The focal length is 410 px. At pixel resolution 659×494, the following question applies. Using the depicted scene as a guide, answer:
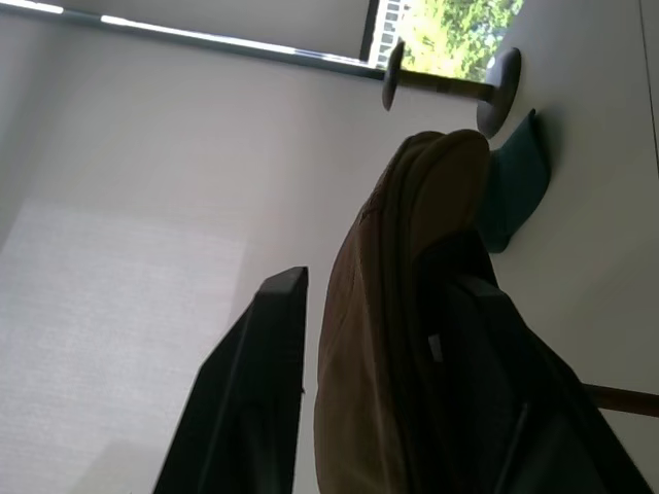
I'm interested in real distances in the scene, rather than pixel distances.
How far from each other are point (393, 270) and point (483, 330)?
0.024 m

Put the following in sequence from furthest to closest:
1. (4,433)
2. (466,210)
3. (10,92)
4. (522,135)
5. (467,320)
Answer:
(10,92) > (4,433) > (522,135) > (466,210) > (467,320)

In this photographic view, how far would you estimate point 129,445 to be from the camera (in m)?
0.716

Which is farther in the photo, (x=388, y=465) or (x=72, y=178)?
(x=72, y=178)

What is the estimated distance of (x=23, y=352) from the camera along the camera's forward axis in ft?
2.448

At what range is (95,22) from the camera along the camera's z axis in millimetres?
1016

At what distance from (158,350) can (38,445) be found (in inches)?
9.92

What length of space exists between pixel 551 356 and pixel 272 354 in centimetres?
4.8

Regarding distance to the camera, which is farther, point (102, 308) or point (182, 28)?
point (182, 28)

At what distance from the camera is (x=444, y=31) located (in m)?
1.199

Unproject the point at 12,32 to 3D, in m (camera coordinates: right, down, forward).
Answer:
(-0.781, -0.537, 0.985)

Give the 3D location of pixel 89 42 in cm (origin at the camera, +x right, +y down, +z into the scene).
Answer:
(-59.9, -51.6, 99.3)

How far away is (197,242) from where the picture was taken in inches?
33.00

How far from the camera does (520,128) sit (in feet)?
1.838

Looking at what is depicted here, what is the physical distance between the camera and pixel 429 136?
4.39 inches

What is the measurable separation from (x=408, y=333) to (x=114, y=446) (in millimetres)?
817

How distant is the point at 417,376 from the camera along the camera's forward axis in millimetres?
81

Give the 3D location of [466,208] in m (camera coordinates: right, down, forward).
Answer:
(0.038, -0.012, 0.113)

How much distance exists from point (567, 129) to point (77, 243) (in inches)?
34.69

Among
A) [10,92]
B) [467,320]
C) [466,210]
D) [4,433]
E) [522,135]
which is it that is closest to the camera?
[467,320]

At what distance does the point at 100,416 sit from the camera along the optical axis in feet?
2.375

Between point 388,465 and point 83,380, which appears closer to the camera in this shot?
point 388,465

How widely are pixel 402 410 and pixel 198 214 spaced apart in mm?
839
